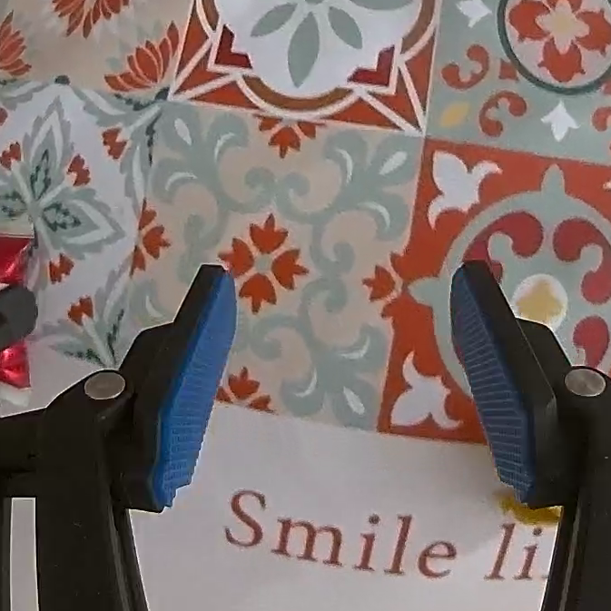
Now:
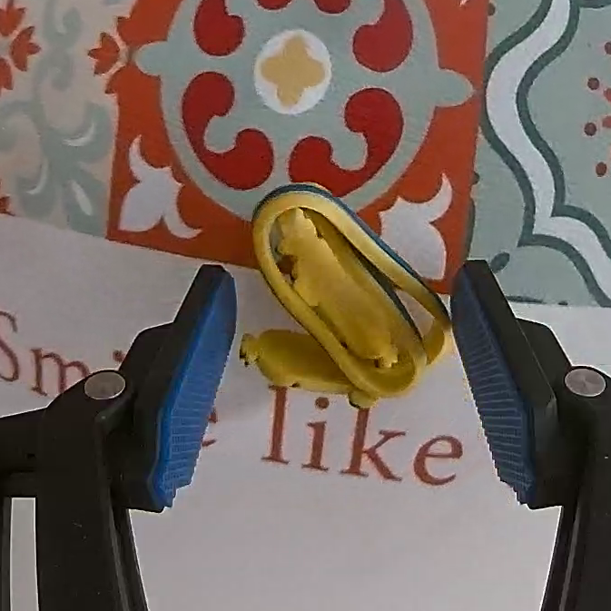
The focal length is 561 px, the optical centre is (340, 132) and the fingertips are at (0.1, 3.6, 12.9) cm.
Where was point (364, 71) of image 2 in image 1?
[588, 304]
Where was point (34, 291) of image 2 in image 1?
[289, 474]
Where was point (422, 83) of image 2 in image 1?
out of view
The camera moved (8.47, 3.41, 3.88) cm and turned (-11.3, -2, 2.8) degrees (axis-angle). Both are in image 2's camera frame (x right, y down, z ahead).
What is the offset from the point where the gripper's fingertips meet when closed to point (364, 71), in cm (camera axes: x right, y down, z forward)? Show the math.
Match in image 1: (588, 304)
Lens distortion: too large to triangulate
Depth by eye ≈ 13.4 cm
Right of the camera = (x - centre x) × depth / focal length = (364 - 340) × 13.4 / 561 = 0.6 cm
Down from the camera = (y - centre y) × depth / focal length = (71 - 132) × 13.4 / 561 = -1.5 cm
From the fingertips = (right, down, depth) - fingertips = (0.6, -1.5, 13.4) - (0.1, 3.6, 12.9) = (0.5, -5.1, 0.5) cm
If I closed now, would that point be between the fingertips? no
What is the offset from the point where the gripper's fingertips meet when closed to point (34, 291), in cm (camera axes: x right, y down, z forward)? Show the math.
Match in image 1: (289, 474)
Lens distortion: too large to triangulate
Depth by eye ≈ 14.3 cm
Right of the camera ≈ -9.0 cm
Down from the camera ≈ 4.7 cm
From the fingertips = (right, down, depth) - fingertips = (-9.0, 4.7, 14.3) - (0.1, 3.6, 12.9) = (-9.1, 1.1, 1.4) cm
If I closed now, would that point be between the fingertips? no
